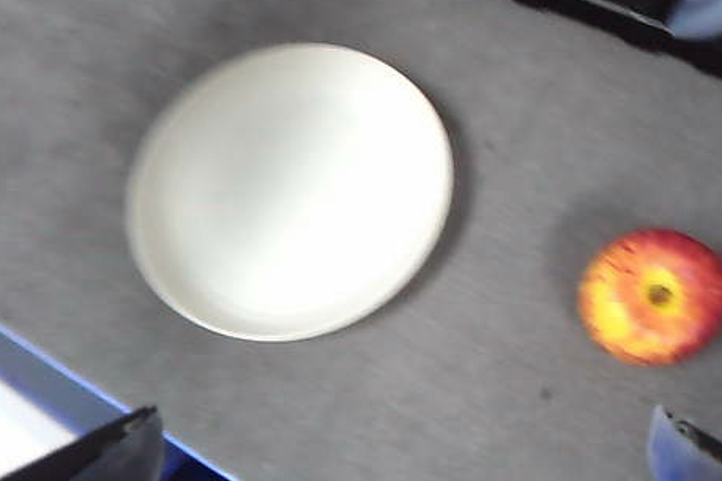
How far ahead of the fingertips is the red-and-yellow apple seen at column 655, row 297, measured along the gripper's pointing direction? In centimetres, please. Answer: Approximately 21.0 centimetres.
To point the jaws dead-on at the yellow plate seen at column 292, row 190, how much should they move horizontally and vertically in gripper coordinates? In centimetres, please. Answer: Move the gripper 8.4 centimetres left and 3.4 centimetres down.
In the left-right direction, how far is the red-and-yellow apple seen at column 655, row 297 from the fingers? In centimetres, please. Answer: 11.5 centimetres right or so.
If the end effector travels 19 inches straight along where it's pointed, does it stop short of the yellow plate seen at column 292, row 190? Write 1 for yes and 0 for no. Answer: 0
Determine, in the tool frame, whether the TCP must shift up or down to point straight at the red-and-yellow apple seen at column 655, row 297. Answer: It's down.
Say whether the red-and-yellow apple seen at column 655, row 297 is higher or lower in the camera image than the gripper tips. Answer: The red-and-yellow apple seen at column 655, row 297 is higher in the camera image.
